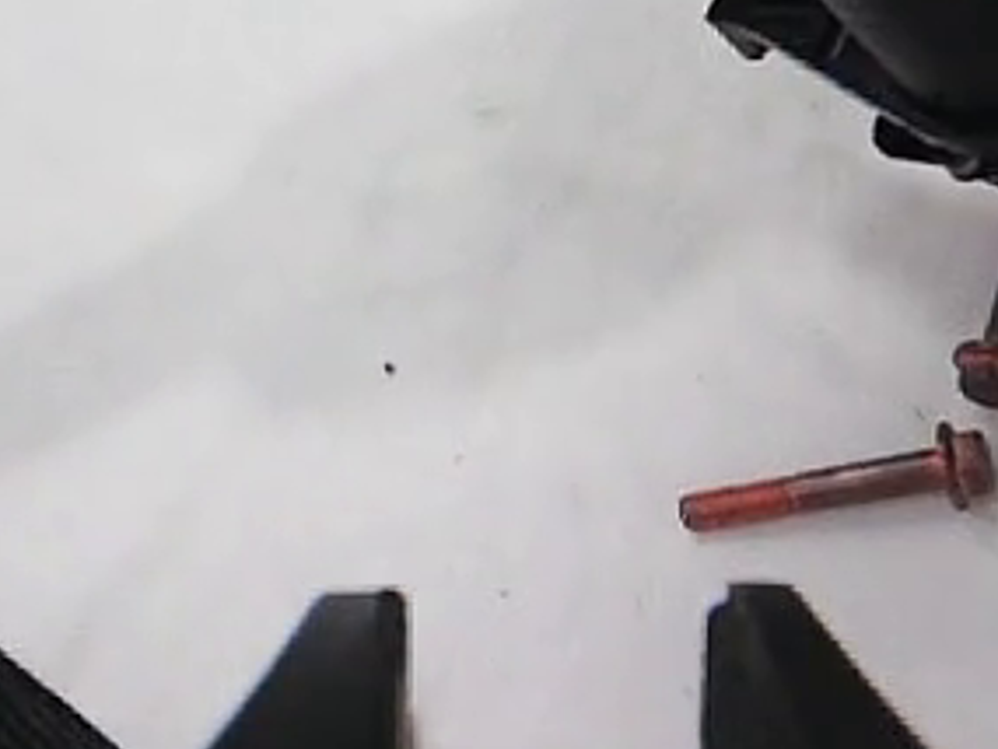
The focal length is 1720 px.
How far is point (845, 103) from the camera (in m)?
0.454
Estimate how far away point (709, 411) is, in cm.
42.7
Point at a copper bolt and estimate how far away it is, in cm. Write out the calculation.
Location: (961, 470)
Endpoints: (720, 487), (992, 463)
Apparent size = √((992 − 720)² + (487 − 463)²) = 273 px
Real size ≈ 6.4 cm
Distance = focal length × real size ÷ apparent size = 1720 × 6.4 ÷ 273 = 40.3 cm
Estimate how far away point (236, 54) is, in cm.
53.9
